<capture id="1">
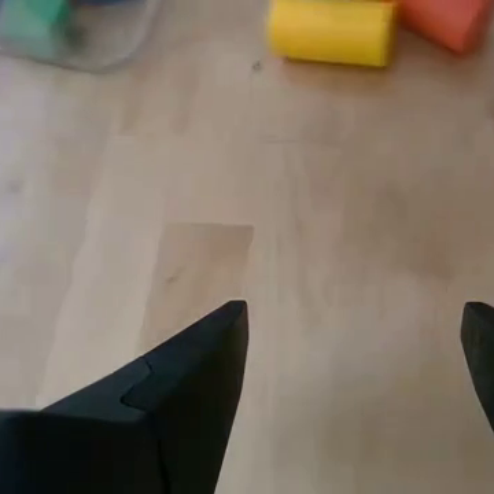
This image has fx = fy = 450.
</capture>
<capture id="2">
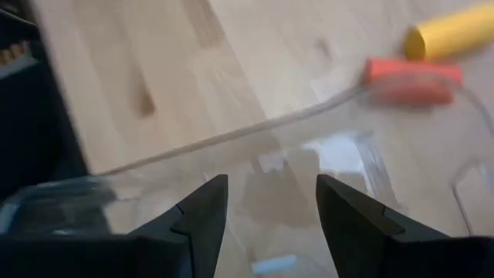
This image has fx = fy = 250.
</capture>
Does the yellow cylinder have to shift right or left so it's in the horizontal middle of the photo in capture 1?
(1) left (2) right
1

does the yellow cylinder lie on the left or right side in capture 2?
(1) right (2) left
1

